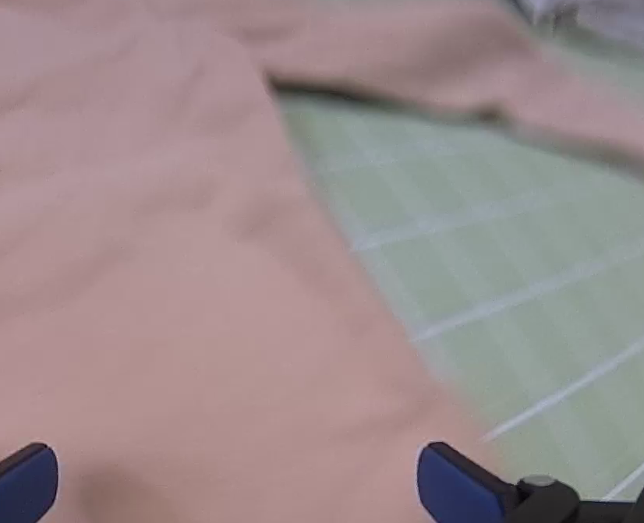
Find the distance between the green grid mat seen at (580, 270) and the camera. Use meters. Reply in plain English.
The green grid mat seen at (580, 270) sits 0.271 m from the camera.
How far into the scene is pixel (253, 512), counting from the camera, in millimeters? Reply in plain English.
Pixel (253, 512) has a depth from the camera of 161 mm.
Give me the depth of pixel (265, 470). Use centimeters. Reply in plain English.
The camera sees pixel (265, 470) at a depth of 17.1 cm.
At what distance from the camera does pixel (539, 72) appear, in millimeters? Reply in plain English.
The range from the camera to pixel (539, 72) is 403 mm.
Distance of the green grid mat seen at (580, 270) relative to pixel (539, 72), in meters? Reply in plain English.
The distance of pixel (539, 72) from the green grid mat seen at (580, 270) is about 0.199 m.
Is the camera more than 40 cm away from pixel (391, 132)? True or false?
false
